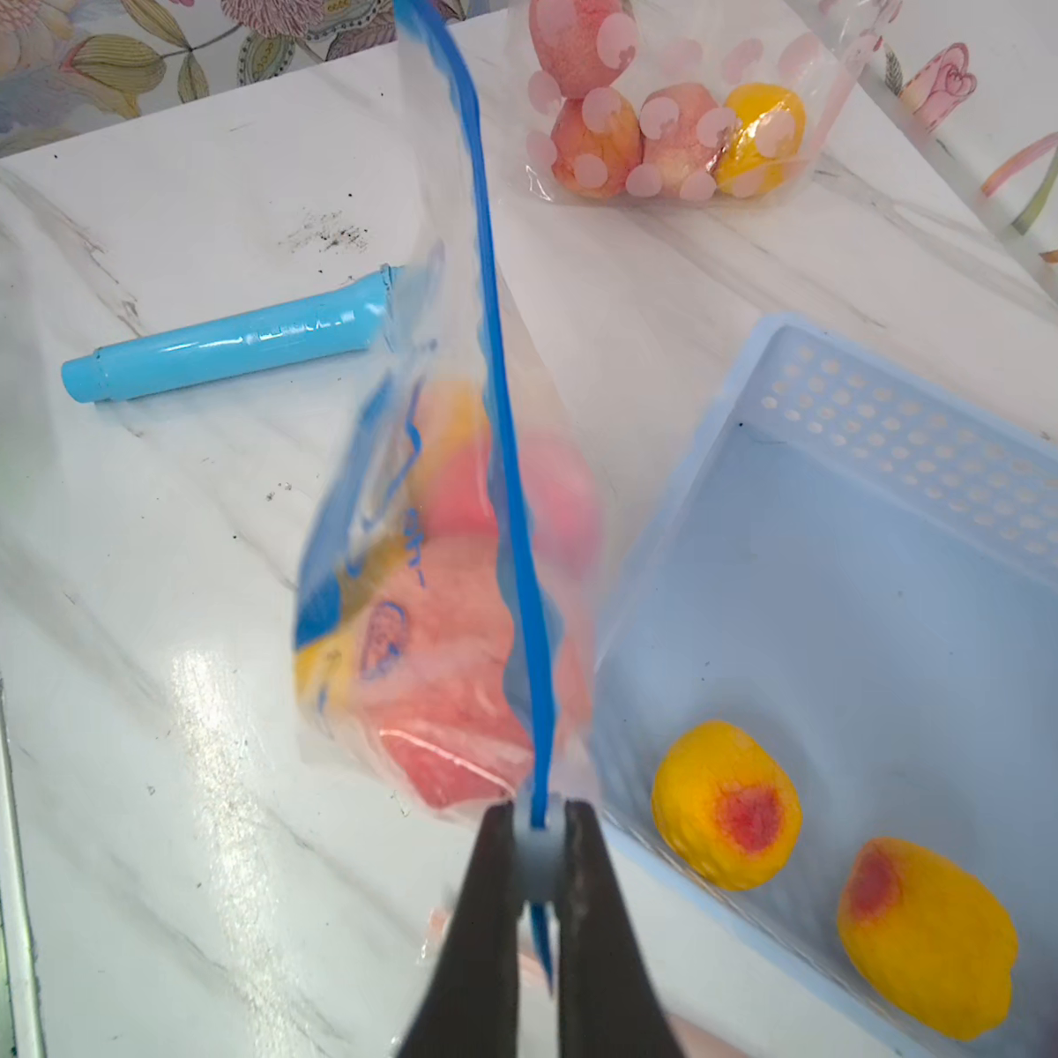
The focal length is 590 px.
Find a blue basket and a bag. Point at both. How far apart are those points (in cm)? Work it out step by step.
Blue basket: at (897, 589), depth ≈ 34.0 cm
Bag: at (679, 100), depth ≈ 37.3 cm
Difference in the image plane ≈ 30.6 cm
Depth difference = 37.3 - 34.0 = 3.3 cm
Straight-line distance = √(difference in the image plane² + depth difference²) = √(30.6² + 3.3²) = 30.8 cm
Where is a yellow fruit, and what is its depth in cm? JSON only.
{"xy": [926, 927], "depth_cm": 24.0}
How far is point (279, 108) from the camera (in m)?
0.475
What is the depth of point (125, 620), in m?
0.330
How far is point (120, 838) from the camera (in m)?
0.292
